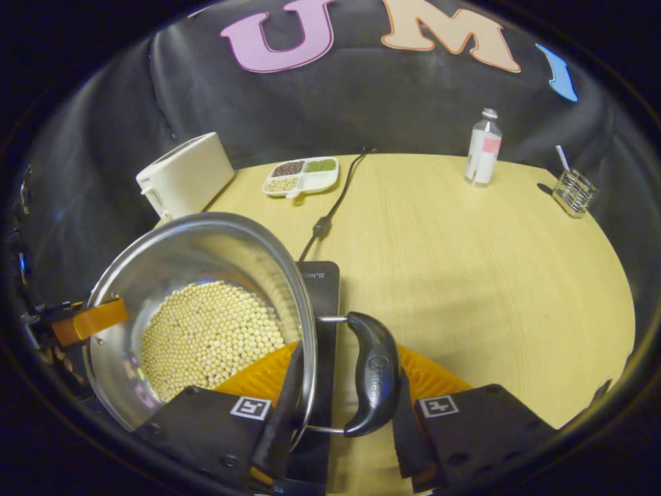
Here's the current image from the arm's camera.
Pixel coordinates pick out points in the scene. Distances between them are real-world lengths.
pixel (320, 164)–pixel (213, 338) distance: 43 cm
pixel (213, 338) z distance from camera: 17 cm
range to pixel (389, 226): 32 cm
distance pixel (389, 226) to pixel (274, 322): 23 cm
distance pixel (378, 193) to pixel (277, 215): 19 cm
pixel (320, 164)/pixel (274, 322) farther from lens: pixel (320, 164)
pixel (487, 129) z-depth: 27 cm
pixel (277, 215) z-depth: 37 cm
